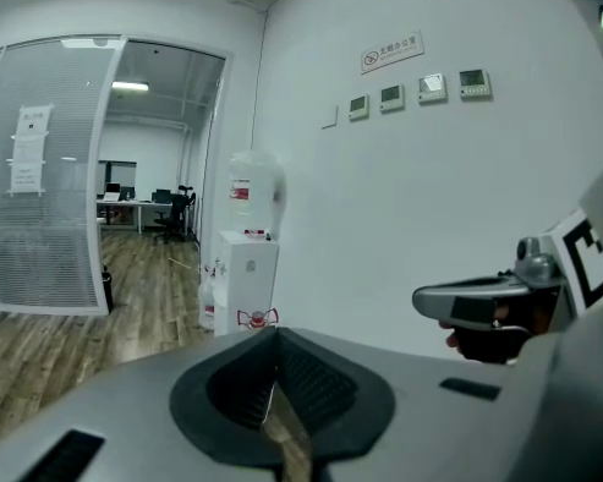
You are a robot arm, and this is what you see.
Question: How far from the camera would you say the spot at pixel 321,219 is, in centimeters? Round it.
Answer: About 80 cm

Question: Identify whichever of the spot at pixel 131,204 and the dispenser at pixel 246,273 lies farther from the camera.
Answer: The spot at pixel 131,204

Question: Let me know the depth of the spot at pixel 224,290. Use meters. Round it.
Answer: About 0.95 m

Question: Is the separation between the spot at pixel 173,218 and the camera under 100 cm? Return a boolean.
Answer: False

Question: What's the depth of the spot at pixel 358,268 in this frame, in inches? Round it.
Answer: About 26 in

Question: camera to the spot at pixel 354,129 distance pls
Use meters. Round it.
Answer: About 0.64 m

